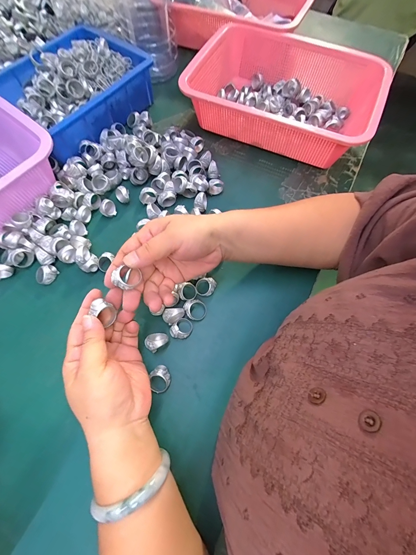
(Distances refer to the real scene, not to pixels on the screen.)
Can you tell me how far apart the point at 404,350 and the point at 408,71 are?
2283 mm

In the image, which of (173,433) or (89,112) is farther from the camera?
(89,112)

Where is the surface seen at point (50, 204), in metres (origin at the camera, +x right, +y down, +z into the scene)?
(-0.217, -0.101, 0.346)

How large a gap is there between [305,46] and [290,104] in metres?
0.09

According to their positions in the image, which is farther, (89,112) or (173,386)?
(89,112)

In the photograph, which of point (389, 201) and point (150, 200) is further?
point (150, 200)

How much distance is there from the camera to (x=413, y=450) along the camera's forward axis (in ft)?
0.46

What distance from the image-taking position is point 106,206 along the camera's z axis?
37.2cm

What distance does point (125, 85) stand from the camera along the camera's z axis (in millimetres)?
412

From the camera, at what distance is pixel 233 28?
0.43 m

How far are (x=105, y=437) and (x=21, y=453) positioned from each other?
0.15 meters

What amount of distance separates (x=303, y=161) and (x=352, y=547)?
1.490ft

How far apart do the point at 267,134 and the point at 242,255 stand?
0.755 ft

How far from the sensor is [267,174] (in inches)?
16.63

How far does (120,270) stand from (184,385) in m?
0.15

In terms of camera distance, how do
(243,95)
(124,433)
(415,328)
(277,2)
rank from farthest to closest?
(277,2)
(243,95)
(124,433)
(415,328)

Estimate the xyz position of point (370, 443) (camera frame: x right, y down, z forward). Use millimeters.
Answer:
(100, 102, 153)

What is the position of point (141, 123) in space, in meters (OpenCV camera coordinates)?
(-0.117, -0.270, 0.439)

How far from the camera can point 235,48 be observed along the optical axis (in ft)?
1.50

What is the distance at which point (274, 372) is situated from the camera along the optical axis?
0.743ft

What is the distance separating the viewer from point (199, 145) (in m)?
0.43

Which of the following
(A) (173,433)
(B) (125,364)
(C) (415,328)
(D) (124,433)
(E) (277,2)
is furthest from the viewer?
(E) (277,2)

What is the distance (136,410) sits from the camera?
0.727 ft
